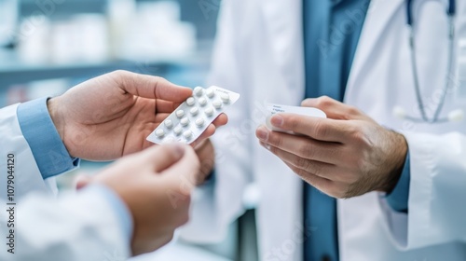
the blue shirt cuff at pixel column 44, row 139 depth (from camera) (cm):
59.6
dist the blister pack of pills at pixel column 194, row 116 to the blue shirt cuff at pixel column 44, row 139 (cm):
14.5
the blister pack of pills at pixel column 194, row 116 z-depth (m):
0.594
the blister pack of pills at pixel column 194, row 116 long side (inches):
3.5
